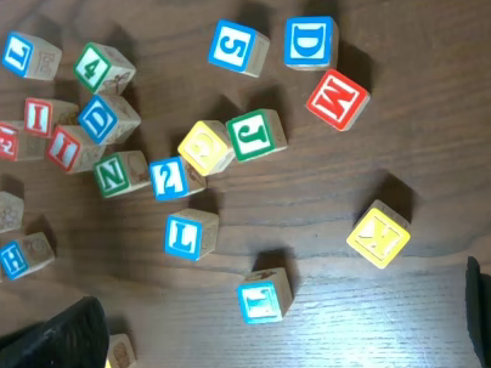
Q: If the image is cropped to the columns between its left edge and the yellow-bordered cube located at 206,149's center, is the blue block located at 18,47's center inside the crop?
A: yes
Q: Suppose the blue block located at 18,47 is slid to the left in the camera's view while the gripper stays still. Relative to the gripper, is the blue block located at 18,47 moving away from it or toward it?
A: away from it
